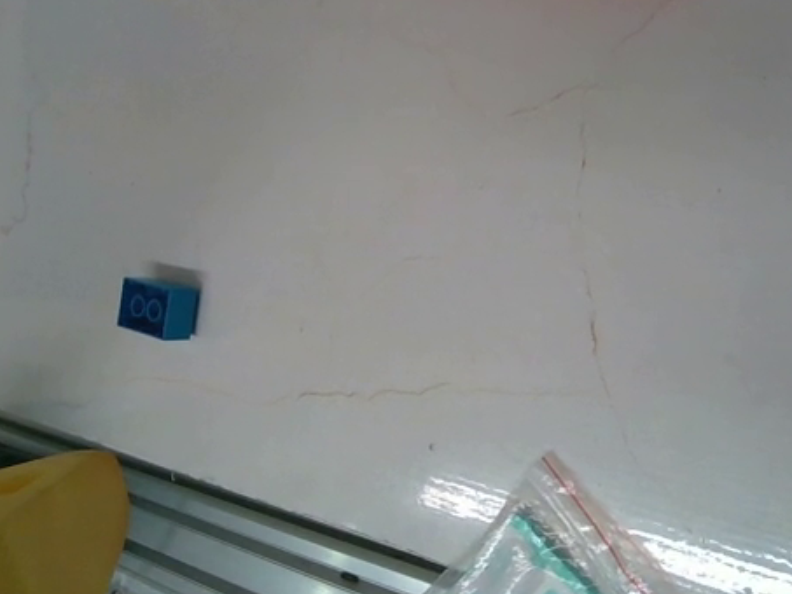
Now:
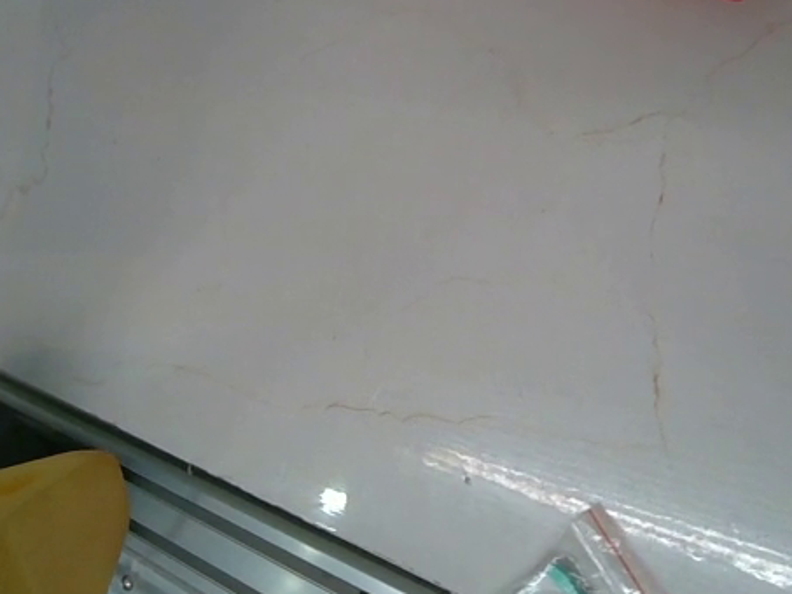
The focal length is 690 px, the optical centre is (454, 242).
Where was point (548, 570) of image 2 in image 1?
[509, 520]
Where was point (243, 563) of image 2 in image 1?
[228, 561]
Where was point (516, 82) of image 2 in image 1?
[450, 76]
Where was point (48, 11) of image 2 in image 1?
[24, 61]
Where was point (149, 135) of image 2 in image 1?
[123, 164]
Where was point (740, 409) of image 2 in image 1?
[668, 344]
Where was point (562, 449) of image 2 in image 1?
[514, 405]
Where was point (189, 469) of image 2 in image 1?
[172, 477]
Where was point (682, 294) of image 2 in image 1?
[608, 246]
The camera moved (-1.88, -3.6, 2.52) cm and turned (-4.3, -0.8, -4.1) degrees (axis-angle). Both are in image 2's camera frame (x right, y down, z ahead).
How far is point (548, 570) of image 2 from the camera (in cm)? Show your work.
In image 1: (509, 520)
Lens distortion: small
With the camera's turn undone = (509, 520) rotated by (4.3, 0.8, 4.1) degrees = (499, 465)
Shift in y = 465 - 570 = -105 px
Pixels from centre = 465 - 242 = 223 px
Depth = (focal length × move down - pixels from centre × move ahead) / shift = (690 × (-3.6) - 223 × 2.52) / (-105) = (-2484 - 561.96) / (-105) = -3045.96 / (-105) = 29.0 cm
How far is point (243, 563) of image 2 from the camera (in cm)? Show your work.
In image 1: (228, 561)
Lens distortion: small
With the camera's turn undone = (228, 561) rotated by (4.3, 0.8, 4.1) degrees = (226, 483)
Shift in y = 483 - 563 = -80 px
Pixels from centre = 483 - 242 = 241 px
Depth = (focal length × move down - pixels from centre × move ahead) / shift = (690 × (-3.6) - 241 × 2.52) / (-80) = (-2484 - 607.32) / (-80) = -3091.32 / (-80) = 38.6 cm
